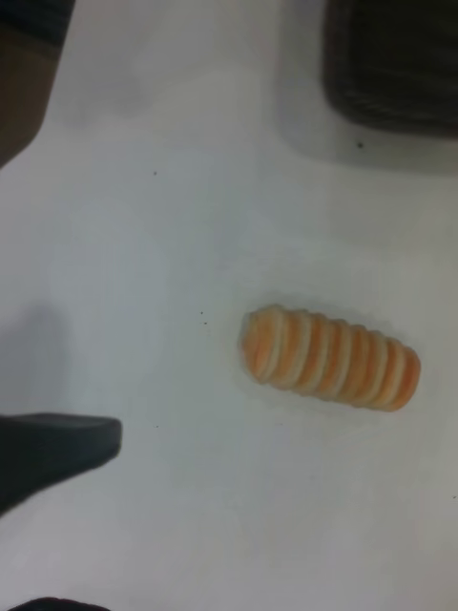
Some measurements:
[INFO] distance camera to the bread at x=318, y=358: 16.9 in
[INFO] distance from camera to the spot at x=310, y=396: 17.9 in
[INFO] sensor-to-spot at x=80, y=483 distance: 16.9 in
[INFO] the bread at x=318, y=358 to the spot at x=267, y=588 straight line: 7.7 in
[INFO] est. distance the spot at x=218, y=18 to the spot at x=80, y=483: 14.3 in
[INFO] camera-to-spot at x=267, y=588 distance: 18.5 in
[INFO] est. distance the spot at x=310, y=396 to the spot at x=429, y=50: 11.9 in
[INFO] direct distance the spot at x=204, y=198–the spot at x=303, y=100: 4.5 in
